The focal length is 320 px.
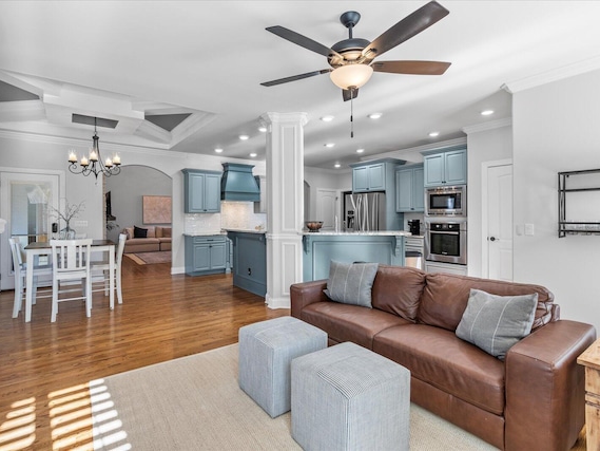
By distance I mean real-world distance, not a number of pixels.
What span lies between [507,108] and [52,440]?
5441 mm

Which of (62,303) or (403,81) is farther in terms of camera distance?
(62,303)

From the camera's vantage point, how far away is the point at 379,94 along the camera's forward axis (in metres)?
3.75

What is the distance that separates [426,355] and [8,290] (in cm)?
647

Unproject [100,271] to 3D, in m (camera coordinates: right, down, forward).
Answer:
(-3.26, 0.76, 5.26)

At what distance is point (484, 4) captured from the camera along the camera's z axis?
2186 millimetres

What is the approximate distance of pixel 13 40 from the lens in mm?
2565

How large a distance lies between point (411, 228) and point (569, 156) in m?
3.56

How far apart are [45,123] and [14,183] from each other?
3.71ft

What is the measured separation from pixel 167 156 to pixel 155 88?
3483 millimetres

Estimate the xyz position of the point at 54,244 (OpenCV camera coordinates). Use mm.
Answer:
(-2850, 220, 3728)

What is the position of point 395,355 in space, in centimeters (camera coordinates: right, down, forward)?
(61, 82, 206)

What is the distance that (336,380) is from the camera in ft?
5.12

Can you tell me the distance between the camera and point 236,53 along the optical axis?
283 centimetres

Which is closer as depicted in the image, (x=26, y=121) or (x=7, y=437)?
(x=7, y=437)

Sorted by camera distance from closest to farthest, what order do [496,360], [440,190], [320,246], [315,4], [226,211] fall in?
[496,360]
[315,4]
[320,246]
[440,190]
[226,211]

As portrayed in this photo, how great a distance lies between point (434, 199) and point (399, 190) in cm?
105

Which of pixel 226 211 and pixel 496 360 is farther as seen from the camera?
pixel 226 211

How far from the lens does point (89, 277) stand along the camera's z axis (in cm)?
400

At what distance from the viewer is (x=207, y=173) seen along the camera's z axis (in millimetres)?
7054

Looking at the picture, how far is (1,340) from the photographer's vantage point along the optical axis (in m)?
3.17

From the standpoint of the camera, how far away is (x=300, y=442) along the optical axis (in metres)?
1.72

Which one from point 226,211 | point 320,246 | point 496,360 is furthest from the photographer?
point 226,211
